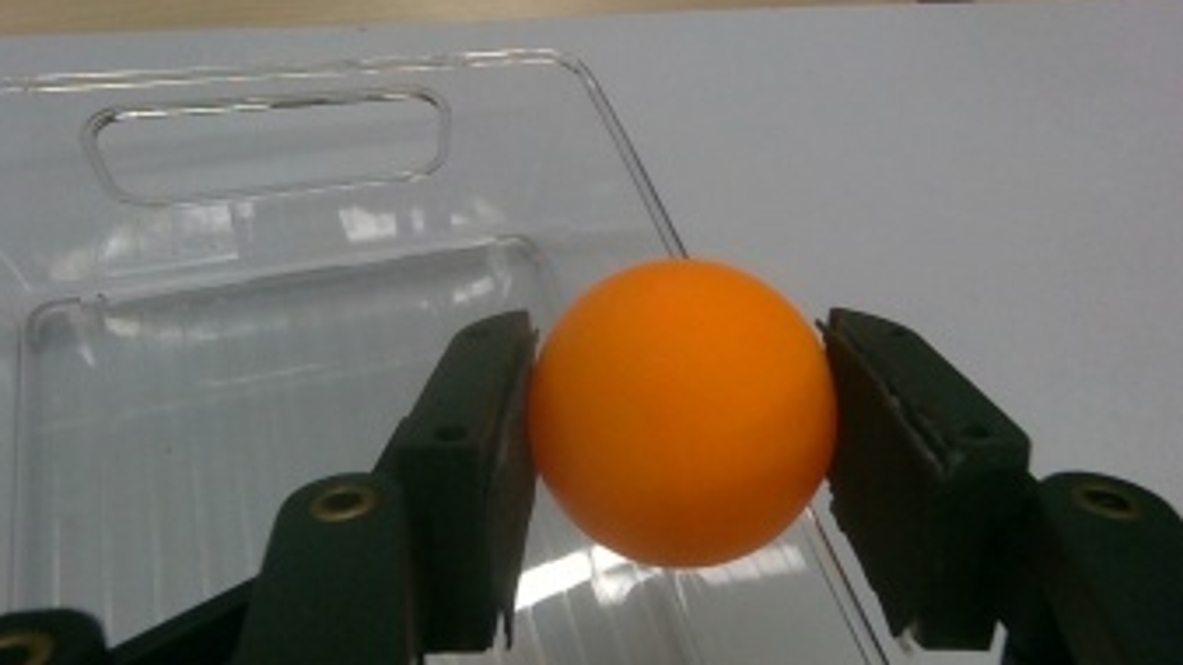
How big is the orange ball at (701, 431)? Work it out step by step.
Actual size ≈ 3.4 cm
Edge pixels: (574, 304), (789, 519)
Size in pixels = √((789 − 574)² + (519 − 304)²) = 304 px
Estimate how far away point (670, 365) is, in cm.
7.5
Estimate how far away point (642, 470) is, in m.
0.08
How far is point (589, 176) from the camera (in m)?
0.29
